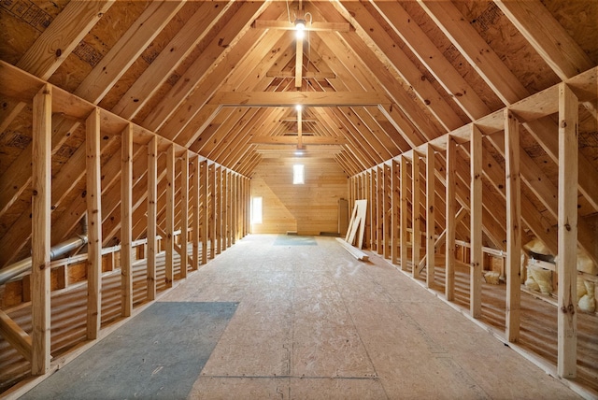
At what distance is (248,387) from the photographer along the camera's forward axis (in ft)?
5.67

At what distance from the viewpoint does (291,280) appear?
412 centimetres

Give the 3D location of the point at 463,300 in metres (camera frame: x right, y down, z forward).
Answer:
(2.16, 1.31, 3.30)

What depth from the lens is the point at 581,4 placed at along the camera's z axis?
1.73m

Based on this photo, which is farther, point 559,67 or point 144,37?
point 144,37

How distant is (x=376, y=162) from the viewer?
632 cm

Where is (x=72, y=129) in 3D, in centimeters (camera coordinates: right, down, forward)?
(-218, -68, 244)

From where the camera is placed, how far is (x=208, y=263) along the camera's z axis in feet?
17.7

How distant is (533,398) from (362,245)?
18.9 ft

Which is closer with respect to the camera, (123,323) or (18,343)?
(18,343)

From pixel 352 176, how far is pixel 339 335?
7.25 metres

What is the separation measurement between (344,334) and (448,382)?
90cm

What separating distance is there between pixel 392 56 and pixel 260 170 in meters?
8.19

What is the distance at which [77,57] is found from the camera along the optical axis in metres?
2.12

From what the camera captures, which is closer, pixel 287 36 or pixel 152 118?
pixel 152 118

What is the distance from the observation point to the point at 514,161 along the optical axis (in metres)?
2.26

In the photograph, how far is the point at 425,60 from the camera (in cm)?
274

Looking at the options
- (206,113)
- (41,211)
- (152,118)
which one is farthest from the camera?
(206,113)

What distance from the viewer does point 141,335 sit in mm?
2443

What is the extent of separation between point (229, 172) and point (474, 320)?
645cm

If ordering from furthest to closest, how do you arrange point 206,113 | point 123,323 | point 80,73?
point 206,113 → point 123,323 → point 80,73

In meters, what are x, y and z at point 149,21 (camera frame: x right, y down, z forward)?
(-1.36, -1.62, 2.30)

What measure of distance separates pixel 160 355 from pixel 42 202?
1479 mm
